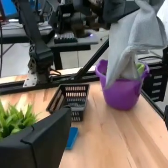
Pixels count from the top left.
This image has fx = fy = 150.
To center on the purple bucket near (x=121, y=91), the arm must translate right.
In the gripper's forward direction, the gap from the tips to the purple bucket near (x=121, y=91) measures 318 millimeters.
